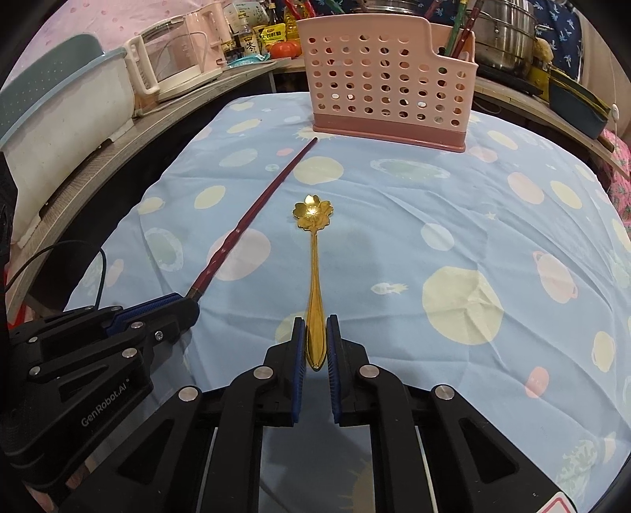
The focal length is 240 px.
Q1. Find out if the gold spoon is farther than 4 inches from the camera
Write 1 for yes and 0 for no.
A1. 1

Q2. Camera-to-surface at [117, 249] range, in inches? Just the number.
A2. 7.6

